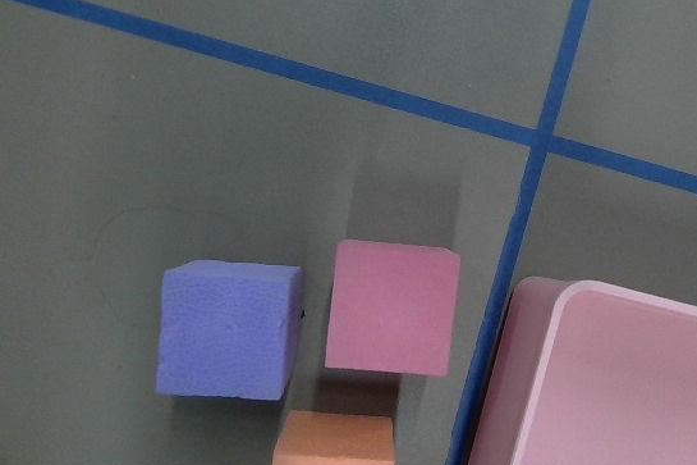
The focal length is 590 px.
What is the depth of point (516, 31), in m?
0.338
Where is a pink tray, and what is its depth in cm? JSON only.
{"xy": [649, 423], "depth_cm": 35.2}
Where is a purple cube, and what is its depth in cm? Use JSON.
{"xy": [232, 315], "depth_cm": 27.8}
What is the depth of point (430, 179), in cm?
34.0
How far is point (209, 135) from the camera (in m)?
0.330
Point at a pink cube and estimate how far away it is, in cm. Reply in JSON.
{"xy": [393, 290], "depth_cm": 28.3}
